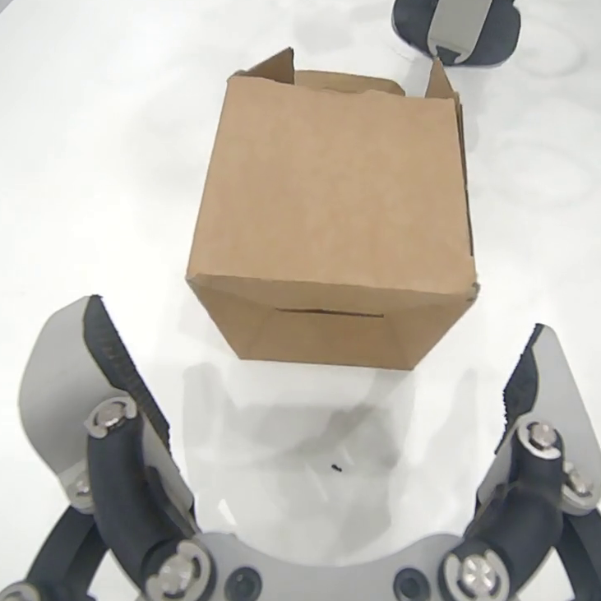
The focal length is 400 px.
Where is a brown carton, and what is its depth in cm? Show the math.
Location: (333, 247)
Edge pixels: (202, 199), (469, 217)
Size in pixels = sqrt((469 - 202)^2 + (217 - 199)^2) = 268 px
Physical size: about 8.1 cm
Depth = focal length * physical size / size in pixels = 400 * 8.1 / 268 = 12.1 cm
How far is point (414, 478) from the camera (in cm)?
16.3
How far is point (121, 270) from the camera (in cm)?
19.3
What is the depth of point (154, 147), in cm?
22.5
